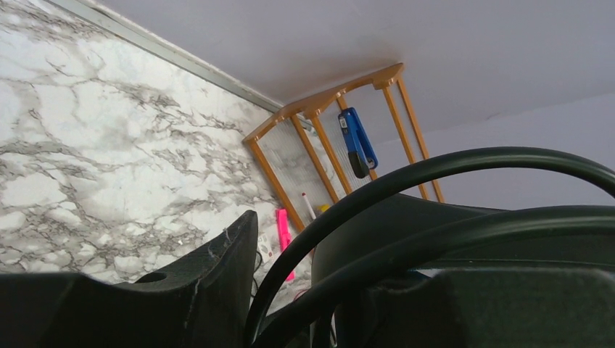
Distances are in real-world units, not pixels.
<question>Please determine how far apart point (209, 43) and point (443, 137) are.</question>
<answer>approximately 72.5 centimeters</answer>
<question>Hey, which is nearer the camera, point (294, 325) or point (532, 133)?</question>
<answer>point (294, 325)</answer>
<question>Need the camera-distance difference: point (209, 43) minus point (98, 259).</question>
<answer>approximately 14.4 centimeters</answer>
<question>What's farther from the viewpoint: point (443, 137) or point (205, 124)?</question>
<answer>point (443, 137)</answer>
